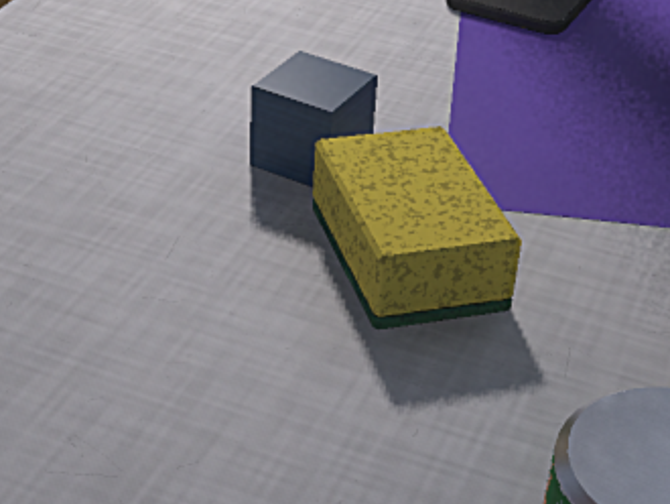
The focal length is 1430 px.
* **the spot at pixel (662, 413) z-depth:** 19.7 in
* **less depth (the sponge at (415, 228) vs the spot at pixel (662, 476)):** the spot at pixel (662, 476)
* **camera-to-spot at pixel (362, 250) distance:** 23.1 in
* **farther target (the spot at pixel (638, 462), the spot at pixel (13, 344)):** the spot at pixel (13, 344)
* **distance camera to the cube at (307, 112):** 25.6 in
